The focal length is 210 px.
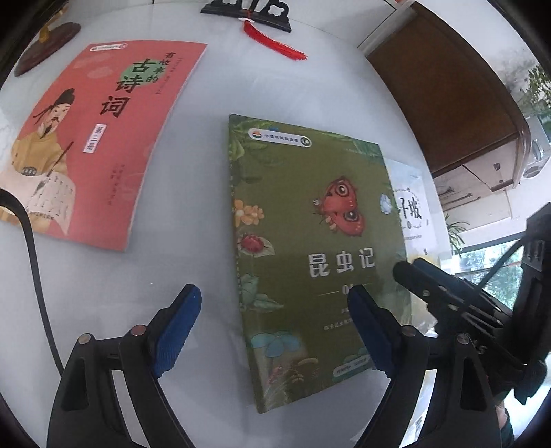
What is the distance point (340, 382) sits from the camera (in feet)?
0.452

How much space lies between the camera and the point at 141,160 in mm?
116

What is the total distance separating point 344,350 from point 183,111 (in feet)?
0.752

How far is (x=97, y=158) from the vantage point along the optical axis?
0.336 ft

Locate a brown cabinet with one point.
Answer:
(448, 86)

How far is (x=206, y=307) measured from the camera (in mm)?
117

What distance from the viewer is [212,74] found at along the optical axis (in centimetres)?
15.9

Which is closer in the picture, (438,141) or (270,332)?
(270,332)

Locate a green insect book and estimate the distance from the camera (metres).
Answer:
(310,248), 0.149 metres

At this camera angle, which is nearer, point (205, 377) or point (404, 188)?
point (205, 377)

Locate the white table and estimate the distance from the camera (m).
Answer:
(193, 214), 0.126 m

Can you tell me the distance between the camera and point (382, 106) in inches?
11.09

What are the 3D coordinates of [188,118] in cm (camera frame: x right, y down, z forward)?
(-6.6, -8.6, 13.9)

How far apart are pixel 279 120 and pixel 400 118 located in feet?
0.947

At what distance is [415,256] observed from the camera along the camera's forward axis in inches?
8.19

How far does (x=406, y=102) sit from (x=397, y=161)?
0.740 ft

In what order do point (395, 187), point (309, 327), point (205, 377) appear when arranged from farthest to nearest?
1. point (395, 187)
2. point (309, 327)
3. point (205, 377)

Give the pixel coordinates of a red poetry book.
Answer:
(96, 138)

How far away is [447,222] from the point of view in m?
1.147

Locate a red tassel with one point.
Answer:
(274, 44)

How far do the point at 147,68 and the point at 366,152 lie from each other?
23.9 cm

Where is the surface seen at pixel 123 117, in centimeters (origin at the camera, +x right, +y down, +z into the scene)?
(-11.4, -8.6, 11.4)
